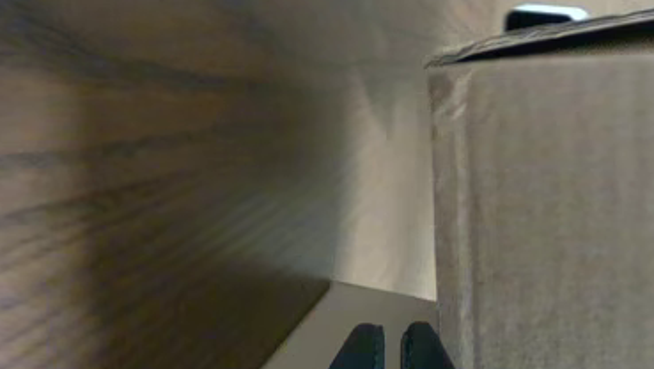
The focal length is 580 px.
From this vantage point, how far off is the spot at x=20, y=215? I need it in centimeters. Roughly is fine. 12 centimeters.
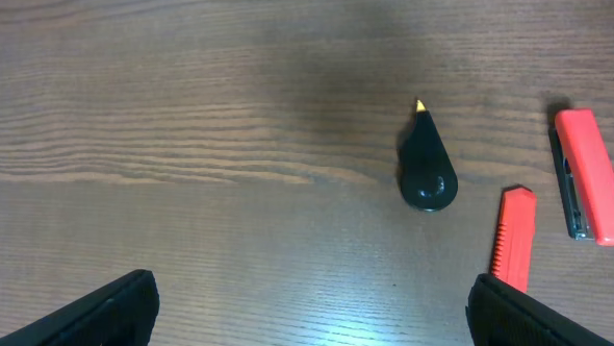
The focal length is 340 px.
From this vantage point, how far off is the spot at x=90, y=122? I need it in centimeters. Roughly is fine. 37 centimeters.
